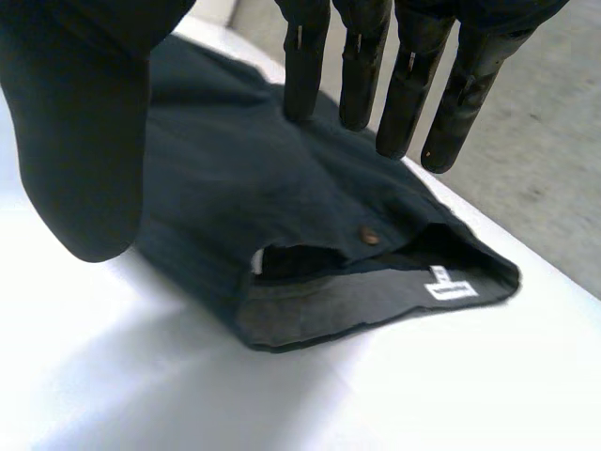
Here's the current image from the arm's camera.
[request] Depth-wise, which is further back, the surface at (x=262, y=29) or the surface at (x=579, y=84)?
[reply] surface at (x=262, y=29)
[request] Please tell me the depth of the surface at (x=597, y=256) as seen from the camera. (in cm) Round it. Leave out the unit.
[reply] 56
[request] What distance is the surface at (x=544, y=178) from the camera at (cm)? Round it. Leave out the unit.
[reply] 58
[request] What depth would a depth sensor at the camera report for the surface at (x=542, y=153) (cm)? Round it. Leave out the unit.
[reply] 58
